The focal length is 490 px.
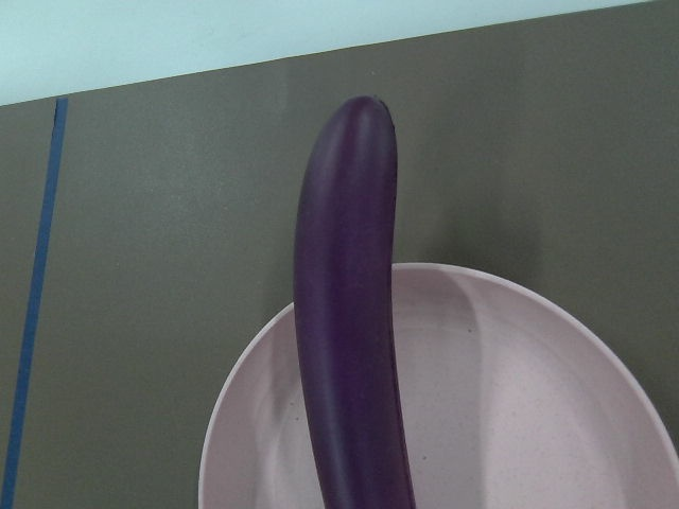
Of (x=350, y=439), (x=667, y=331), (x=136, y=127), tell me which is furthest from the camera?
(x=136, y=127)

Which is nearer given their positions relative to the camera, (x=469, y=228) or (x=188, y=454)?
(x=469, y=228)

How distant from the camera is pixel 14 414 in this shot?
12.38 inches

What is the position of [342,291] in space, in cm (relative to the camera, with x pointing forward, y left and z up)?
(18.8, -0.1, -1.3)

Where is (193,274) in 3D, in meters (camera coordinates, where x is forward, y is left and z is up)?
(0.292, 0.087, -0.010)

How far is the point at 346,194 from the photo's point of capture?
18.7 cm

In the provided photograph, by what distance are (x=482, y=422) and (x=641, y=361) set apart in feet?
0.242

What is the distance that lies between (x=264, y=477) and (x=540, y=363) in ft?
0.474

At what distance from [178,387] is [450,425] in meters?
0.153

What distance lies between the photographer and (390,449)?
195 millimetres

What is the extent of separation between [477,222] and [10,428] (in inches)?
12.41

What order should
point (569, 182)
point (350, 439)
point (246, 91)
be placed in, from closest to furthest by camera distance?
point (350, 439) → point (569, 182) → point (246, 91)

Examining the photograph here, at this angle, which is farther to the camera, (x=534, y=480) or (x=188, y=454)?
(x=188, y=454)

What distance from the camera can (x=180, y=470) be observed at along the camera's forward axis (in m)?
0.273

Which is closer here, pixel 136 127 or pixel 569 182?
pixel 569 182

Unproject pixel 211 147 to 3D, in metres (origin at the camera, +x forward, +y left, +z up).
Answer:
(0.304, 0.079, 0.067)

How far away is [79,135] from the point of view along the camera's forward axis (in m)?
0.341

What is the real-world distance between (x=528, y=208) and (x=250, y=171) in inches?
6.16

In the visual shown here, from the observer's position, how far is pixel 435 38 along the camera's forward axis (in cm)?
27.1

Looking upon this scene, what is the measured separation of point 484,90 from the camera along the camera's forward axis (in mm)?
257

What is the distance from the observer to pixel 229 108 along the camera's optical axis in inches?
12.01

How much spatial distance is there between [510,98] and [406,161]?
6.1 centimetres

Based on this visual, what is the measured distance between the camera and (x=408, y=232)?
0.256 meters
